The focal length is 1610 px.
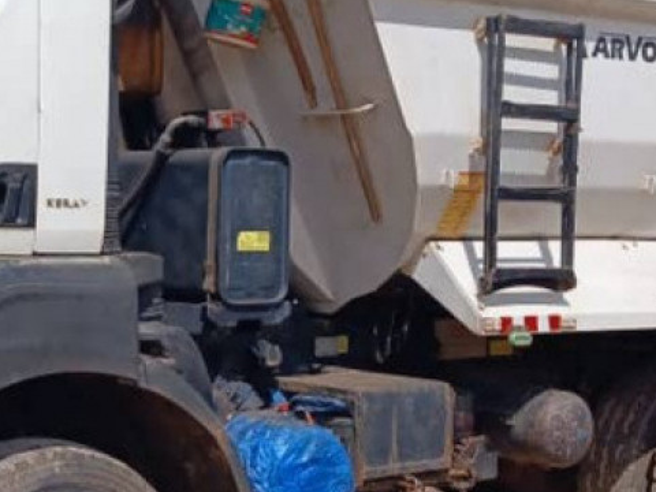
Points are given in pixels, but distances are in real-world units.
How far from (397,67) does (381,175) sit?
414mm

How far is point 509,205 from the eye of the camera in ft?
19.7

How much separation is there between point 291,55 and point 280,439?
1408 millimetres

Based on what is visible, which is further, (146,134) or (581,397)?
(581,397)

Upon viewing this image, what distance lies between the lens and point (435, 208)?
572 cm

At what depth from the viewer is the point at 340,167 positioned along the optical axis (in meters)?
5.79

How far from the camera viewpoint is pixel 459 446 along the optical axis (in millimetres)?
6129

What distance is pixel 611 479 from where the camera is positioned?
6.83 m

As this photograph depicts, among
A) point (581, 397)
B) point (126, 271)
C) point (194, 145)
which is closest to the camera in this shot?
point (126, 271)

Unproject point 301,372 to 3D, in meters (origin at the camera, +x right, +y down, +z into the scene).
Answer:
(-0.10, 0.46, 5.92)

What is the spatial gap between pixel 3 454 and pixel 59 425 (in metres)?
0.40

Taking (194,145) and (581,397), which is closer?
(194,145)

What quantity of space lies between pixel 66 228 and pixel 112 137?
366 millimetres

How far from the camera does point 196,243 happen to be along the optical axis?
5.18 metres

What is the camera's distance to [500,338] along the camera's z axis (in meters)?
6.11

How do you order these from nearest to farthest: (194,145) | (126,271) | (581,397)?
(126,271), (194,145), (581,397)

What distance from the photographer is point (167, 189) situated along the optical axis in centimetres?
531

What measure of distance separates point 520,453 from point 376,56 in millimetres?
1731

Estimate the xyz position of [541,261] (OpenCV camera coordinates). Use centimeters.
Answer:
(81, 6, 615)

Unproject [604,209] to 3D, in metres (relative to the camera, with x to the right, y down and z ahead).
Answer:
(1.09, -0.14, 6.42)

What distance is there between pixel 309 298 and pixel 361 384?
47 cm

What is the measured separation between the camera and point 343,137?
571cm
